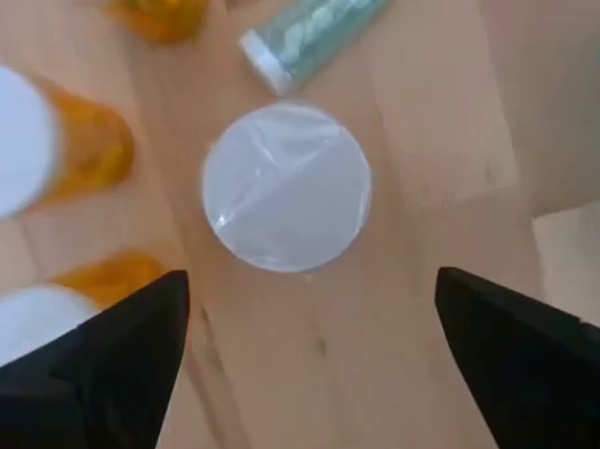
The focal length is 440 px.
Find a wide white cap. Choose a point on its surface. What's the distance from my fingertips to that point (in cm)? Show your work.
Where the fingertips would meet: at (319, 291), depth ≈ 10.9 cm
Wide white cap: at (287, 175), depth ≈ 11.6 cm
Ahead = object depth − fingertip depth = 11.6 − 10.9 = 0.7 cm
Right of the fingertips ≈ -0.8 cm
Down from the fingertips ≈ -3.0 cm
Total distance = √(ahead² + right² + down²) = √(0.7² + (-0.8)² + (-3.0)²) = 3.2 cm
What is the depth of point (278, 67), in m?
0.153
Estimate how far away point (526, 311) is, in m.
0.082
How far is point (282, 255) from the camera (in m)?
0.118
